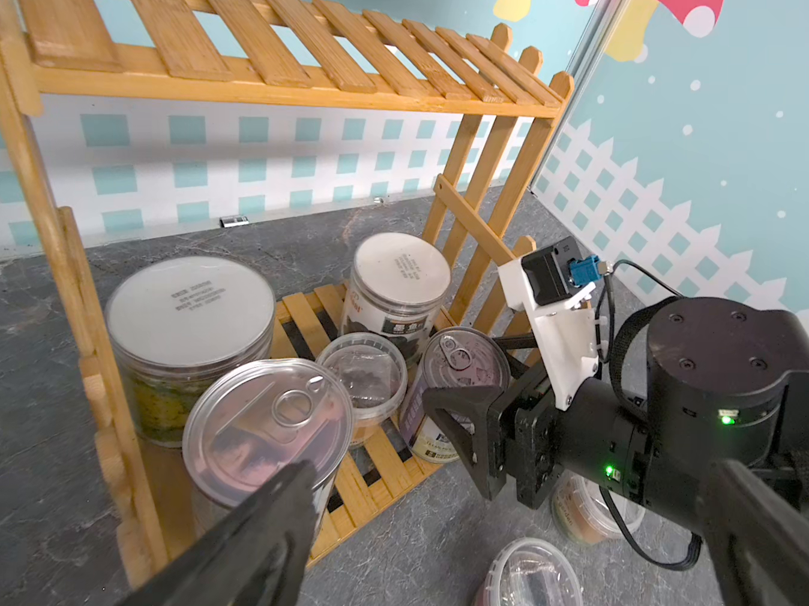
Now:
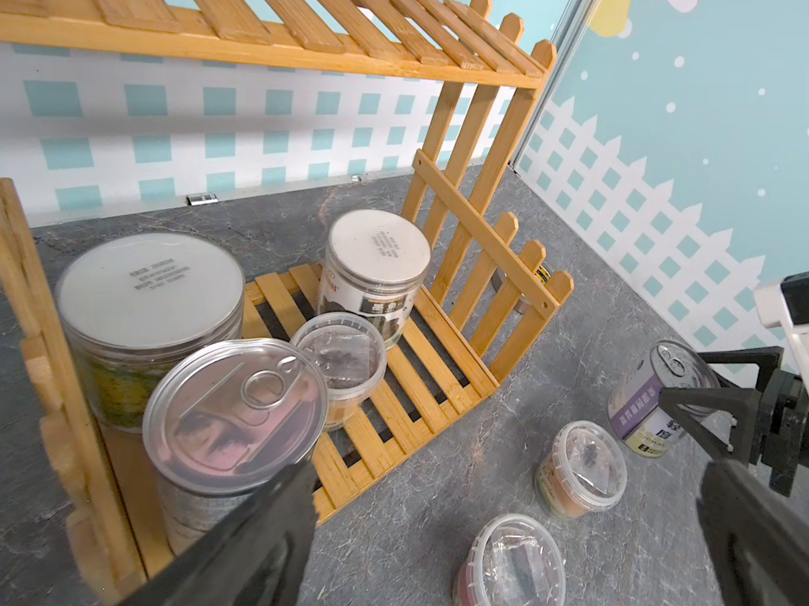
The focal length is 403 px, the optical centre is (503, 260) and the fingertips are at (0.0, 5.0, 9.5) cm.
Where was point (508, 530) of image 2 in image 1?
[525, 554]
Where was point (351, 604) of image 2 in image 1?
out of view
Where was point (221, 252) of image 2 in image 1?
[253, 274]
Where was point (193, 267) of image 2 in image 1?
[228, 288]
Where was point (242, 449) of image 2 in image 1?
[272, 466]
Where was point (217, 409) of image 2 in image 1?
[250, 426]
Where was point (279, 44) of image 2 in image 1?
[318, 86]
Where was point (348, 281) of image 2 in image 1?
[372, 302]
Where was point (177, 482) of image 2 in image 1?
[212, 496]
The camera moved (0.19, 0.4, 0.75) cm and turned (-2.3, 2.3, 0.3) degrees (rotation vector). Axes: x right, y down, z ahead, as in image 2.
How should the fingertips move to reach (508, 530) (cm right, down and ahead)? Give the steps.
Match in image 1: (525, 554)
Lens distortion: small
With the camera's turn undone = (525, 554) rotated by (2.3, -2.3, -0.3) degrees = (510, 529)
Disparity in x = 510 - 508 = 2 px, too small to triangulate
Estimated depth ~ 28.8 cm
Right of the camera ~ 0.4 cm
Down from the camera ~ 18.1 cm
From the fingertips = (right, down, depth) - fingertips = (0.4, 18.1, 28.8) - (0.0, 5.0, 9.5) = (0.4, 13.1, 19.3) cm
Between the fingers? no
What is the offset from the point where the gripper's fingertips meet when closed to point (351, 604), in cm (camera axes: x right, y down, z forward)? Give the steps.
Match in image 1: out of view, so can't triangulate
Estimated depth ~ 27.2 cm
Right of the camera ~ -10.3 cm
Down from the camera ~ 21.8 cm
From the fingertips = (right, down, depth) - fingertips = (-10.3, 21.8, 27.2) - (0.0, 5.0, 9.5) = (-10.3, 16.8, 17.7) cm
Between the fingers? no
